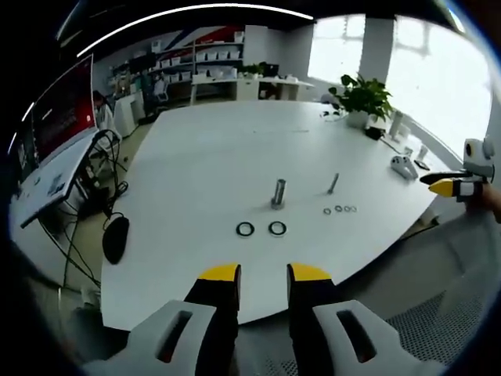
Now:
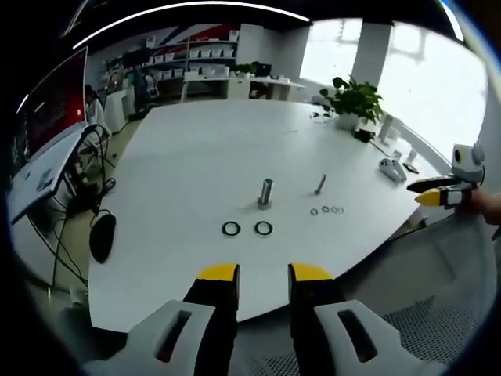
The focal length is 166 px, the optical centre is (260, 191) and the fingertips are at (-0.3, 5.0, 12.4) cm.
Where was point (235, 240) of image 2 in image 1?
[249, 240]
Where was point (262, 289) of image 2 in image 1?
[271, 289]
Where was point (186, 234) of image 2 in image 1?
[200, 235]
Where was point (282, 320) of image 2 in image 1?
[286, 320]
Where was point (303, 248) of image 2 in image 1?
[316, 248]
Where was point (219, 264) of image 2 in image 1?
[223, 264]
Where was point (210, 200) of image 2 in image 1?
[223, 202]
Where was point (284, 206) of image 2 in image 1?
[298, 206]
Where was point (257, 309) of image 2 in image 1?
[268, 308]
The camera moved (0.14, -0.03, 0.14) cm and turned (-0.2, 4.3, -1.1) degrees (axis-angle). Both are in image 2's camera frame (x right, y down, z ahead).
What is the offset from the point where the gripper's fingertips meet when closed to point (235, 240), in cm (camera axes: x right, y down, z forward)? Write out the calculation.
In image 1: (249, 240)
Lens distortion: small
Without the rotation = (249, 240) rotated by (0.2, -4.3, 1.1) degrees = (235, 239)
Shift in y = 239 − 240 = -1 px, too small to triangulate
Depth ≈ 29.1 cm
Right of the camera ≈ -4.6 cm
Down from the camera ≈ 9.0 cm
From the fingertips = (right, down, depth) − fingertips = (-4.6, 9.0, 29.1) − (-0.3, 5.0, 12.4) = (-4.3, 4.0, 16.7) cm
Between the fingers? no
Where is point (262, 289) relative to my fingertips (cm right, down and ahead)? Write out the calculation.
In image 1: (271, 289)
Lens distortion: too large to triangulate
Depth ≈ 23.1 cm
Right of the camera ≈ 0.3 cm
Down from the camera ≈ 15.6 cm
From the fingertips = (right, down, depth) − fingertips = (0.3, 15.6, 23.1) − (-0.3, 5.0, 12.4) = (0.6, 10.6, 10.7) cm
Between the fingers? no
